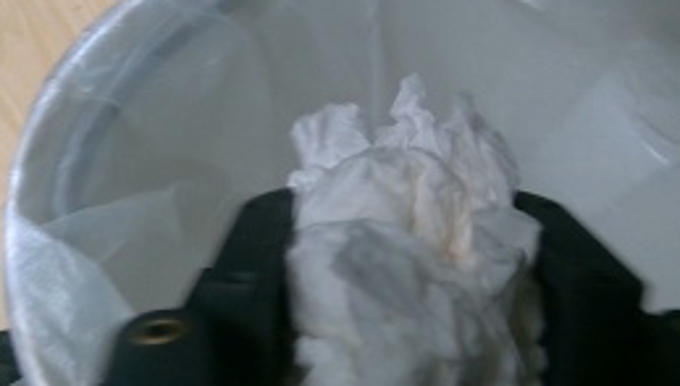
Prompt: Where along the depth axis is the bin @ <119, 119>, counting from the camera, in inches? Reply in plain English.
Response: The camera is separated from the bin @ <119, 119> by 5.7 in.

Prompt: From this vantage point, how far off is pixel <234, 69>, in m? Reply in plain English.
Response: Looking through the camera, pixel <234, 69> is about 0.169 m away.

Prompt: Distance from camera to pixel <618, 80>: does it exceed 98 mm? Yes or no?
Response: yes

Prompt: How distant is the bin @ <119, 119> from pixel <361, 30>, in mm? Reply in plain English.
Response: The estimated distance from the bin @ <119, 119> to pixel <361, 30> is 81 mm.

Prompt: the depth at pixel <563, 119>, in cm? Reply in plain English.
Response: Along the camera's viewing axis, pixel <563, 119> is 21.6 cm out.

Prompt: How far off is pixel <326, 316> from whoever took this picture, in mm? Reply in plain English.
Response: In this image, the depth of pixel <326, 316> is roughly 75 mm.

